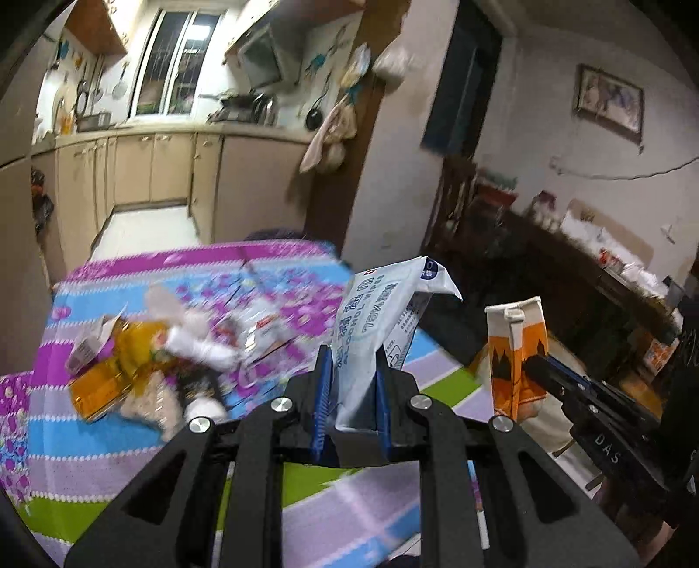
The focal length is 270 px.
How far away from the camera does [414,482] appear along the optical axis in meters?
0.206

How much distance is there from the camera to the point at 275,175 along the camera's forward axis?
1.191 metres

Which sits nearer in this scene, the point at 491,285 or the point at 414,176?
the point at 414,176

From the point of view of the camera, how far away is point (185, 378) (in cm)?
21.5

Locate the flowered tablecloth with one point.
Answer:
(131, 437)

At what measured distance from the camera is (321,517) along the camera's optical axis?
161 millimetres

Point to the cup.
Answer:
[516,354]

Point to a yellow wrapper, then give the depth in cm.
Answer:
(131, 354), 17.2 cm

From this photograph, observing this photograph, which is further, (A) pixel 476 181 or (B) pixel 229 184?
(A) pixel 476 181

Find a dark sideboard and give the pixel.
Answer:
(590,280)

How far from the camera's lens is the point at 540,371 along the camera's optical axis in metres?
0.141

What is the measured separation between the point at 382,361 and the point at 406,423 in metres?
0.034

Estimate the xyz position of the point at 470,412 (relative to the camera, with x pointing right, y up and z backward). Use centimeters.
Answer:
(15.6, -16.1, -30.1)

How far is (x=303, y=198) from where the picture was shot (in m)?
1.365

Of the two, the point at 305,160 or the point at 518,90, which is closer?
the point at 305,160

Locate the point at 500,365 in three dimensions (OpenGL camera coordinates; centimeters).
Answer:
(10.1, -5.2, -15.8)

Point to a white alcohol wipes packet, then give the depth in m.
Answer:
[376,315], 0.117 m

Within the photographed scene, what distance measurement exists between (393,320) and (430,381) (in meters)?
0.265

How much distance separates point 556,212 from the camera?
1.493 meters

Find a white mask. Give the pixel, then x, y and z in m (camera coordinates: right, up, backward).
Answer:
(197,345), at (-0.155, -0.056, -0.232)

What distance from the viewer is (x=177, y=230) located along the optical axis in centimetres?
172.9

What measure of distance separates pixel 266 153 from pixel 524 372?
128.2cm

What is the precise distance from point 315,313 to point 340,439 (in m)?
0.332
